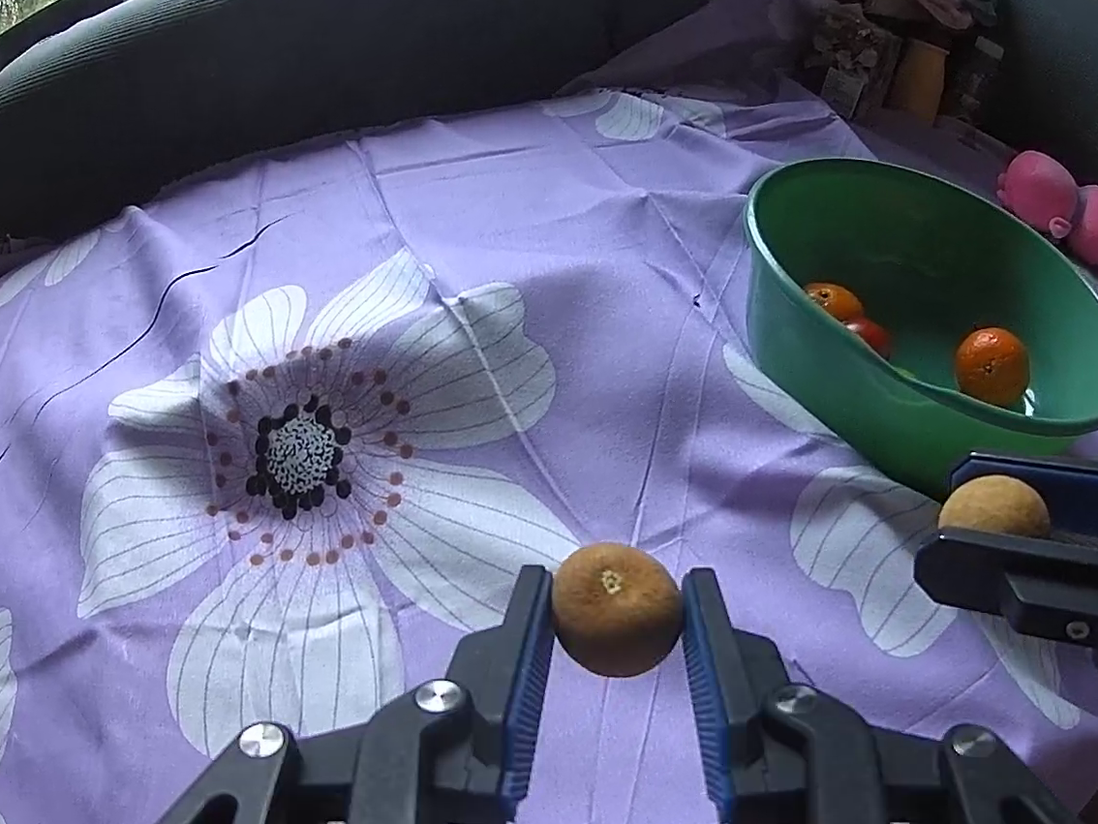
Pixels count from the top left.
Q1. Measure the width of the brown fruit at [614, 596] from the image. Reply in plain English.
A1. Probably around 2.4 cm.

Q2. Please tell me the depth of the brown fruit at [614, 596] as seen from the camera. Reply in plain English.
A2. Looks like 10.6 cm.

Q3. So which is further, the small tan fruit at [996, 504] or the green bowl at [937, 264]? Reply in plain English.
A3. The green bowl is the more distant one.

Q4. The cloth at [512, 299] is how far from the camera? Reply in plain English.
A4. I'd say 26.8 cm.

